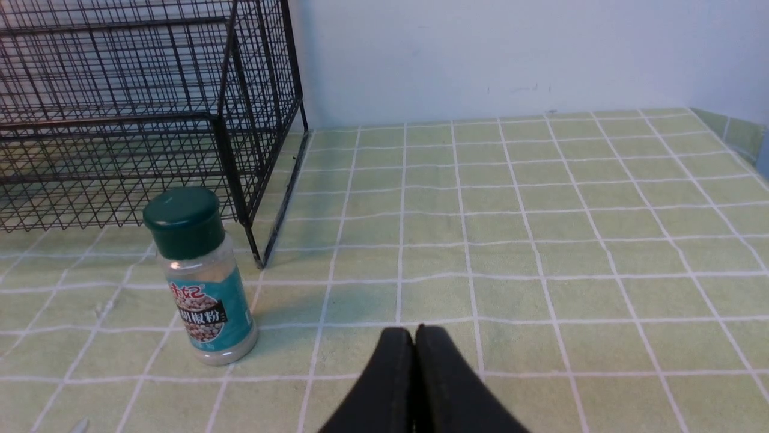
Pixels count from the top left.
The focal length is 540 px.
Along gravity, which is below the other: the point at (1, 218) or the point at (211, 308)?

The point at (1, 218)

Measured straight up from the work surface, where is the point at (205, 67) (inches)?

2.7 inches

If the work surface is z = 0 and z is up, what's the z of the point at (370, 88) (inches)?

1.5 inches

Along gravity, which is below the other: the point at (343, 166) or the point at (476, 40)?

The point at (343, 166)

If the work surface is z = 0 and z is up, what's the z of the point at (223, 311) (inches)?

1.5 inches

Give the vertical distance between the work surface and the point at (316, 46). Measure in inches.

3.4 inches

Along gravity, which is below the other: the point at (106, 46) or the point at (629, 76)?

The point at (629, 76)

